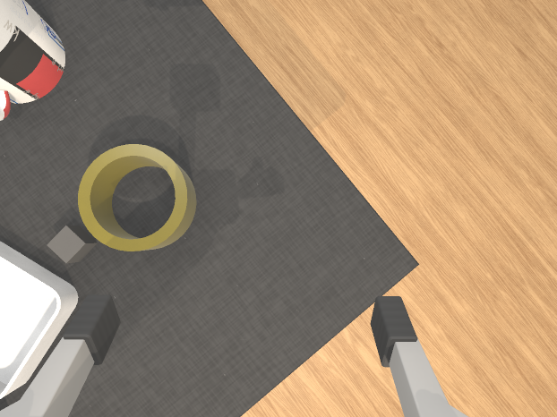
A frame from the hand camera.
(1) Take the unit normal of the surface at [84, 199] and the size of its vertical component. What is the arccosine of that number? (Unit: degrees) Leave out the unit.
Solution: 0
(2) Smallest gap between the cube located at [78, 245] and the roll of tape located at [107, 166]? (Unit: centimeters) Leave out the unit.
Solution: 1.7
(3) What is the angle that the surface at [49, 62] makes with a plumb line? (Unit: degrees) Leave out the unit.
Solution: 1
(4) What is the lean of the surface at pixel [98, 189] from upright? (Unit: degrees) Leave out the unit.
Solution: 0
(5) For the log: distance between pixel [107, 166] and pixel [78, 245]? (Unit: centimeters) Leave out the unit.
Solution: 8.1
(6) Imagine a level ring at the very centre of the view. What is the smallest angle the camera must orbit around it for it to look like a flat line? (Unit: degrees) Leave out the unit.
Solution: 84
